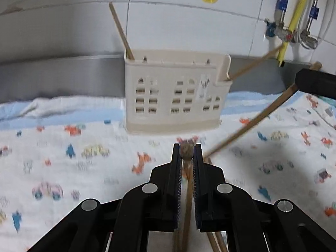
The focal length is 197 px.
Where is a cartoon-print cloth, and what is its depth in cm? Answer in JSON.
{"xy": [42, 165], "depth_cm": 23.8}
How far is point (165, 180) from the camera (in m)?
0.090
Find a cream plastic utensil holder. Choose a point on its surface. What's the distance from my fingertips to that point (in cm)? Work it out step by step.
Where the fingertips would meet: at (187, 151), depth: about 13.1 cm
Cream plastic utensil holder: at (174, 92), depth: about 32.3 cm
Forward = object depth - fingertip depth = 32.3 - 13.1 = 19.2 cm
Right of the fingertips: about -2.2 cm
Down from the fingertips: about -4.7 cm
Total distance = sqrt(forward^2 + right^2 + down^2) = sqrt(19.2^2 + (-2.2)^2 + (-4.7)^2) = 19.9 cm
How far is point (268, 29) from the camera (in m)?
0.490
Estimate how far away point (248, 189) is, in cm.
27.7
